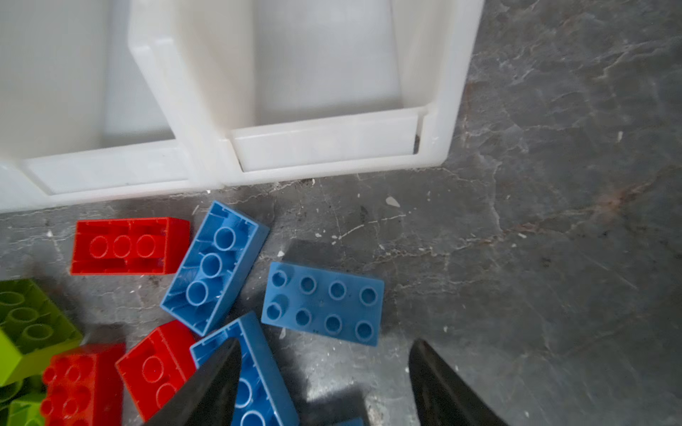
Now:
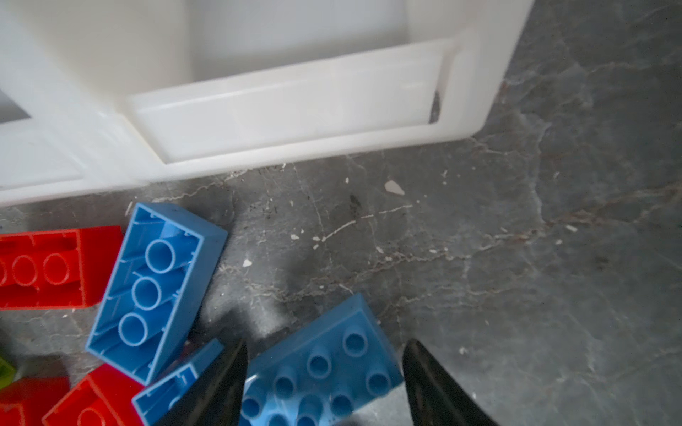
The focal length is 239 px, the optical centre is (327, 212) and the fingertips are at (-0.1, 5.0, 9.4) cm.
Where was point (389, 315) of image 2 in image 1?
[389, 298]
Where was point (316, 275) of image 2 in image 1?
[333, 265]
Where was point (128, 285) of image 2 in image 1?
[196, 261]
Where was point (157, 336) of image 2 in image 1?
[213, 301]
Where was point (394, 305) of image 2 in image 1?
[392, 290]
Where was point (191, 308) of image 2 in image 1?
[238, 283]
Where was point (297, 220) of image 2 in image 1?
[321, 223]
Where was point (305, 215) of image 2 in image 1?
[327, 219]
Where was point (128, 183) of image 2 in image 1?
[213, 185]
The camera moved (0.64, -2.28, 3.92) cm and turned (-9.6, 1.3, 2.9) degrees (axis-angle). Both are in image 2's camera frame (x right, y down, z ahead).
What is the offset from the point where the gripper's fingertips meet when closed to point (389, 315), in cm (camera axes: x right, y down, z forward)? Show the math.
Match in image 1: (389, 298)
Lens distortion: small
With the camera's turn undone = (389, 298) rotated by (9.6, -1.3, -2.9) degrees = (384, 252)
Shift in y = 252 - 315 = -63 px
Pixels from centre = 252 - 212 = 40 px
Depth = (focal length · move down - pixels from centre · move ahead) / shift = (239 · (-2.28) - 40 · 3.92) / (-63) = (-544.92 - 156.8) / (-63) = -701.72 / (-63) = 11.1 cm
Right of the camera ≈ 2.9 cm
Down from the camera ≈ 4.5 cm
Offset = (right, down, depth) - fingertips = (2.9, 4.5, 11.1) - (-0.1, 5.0, 9.4) = (3.0, -0.5, 1.7) cm
If I closed now, would that point be between the fingertips? no
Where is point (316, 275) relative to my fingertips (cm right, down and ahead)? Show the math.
Match in image 1: (333, 265)
Lens distortion: small
With the camera's turn undone = (333, 265) rotated by (9.6, -1.3, -2.9) degrees = (329, 224)
Shift in y = 224 - 275 = -51 px
Pixels from centre = 224 - 212 = 12 px
Depth = (focal length · move down - pixels from centre · move ahead) / shift = (239 · (-2.28) - 12 · 3.92) / (-51) = (-544.92 - 47.04) / (-51) = -591.96 / (-51) = 11.6 cm
Right of the camera ≈ -0.5 cm
Down from the camera ≈ 2.9 cm
Offset = (right, down, depth) - fingertips = (-0.5, 2.9, 11.6) - (-0.1, 5.0, 9.4) = (-0.4, -2.1, 2.2) cm
If I closed now, would that point be between the fingertips? no
